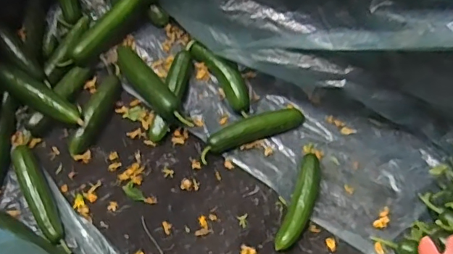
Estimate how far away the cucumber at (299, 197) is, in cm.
67.5
